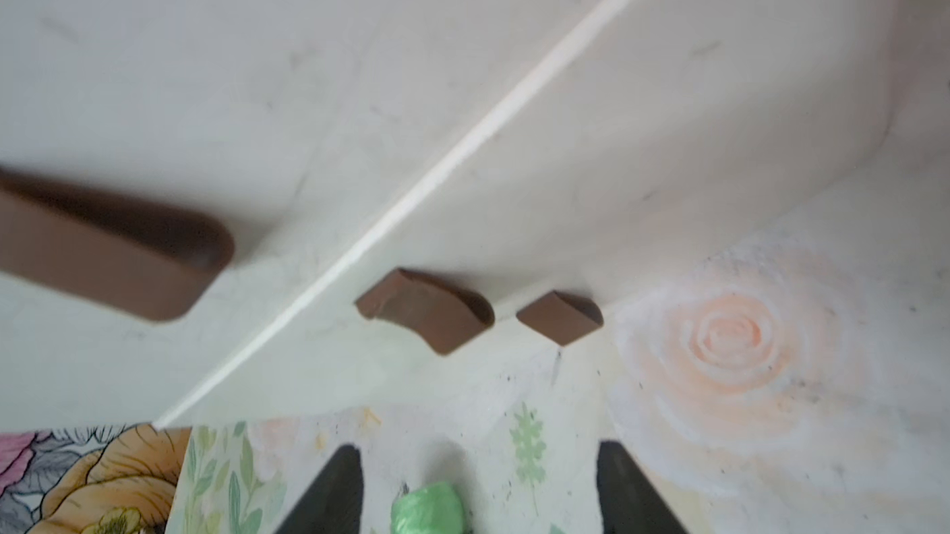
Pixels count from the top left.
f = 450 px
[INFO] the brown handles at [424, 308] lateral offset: 1.5 centimeters to the left
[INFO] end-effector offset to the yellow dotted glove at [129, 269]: not in this picture
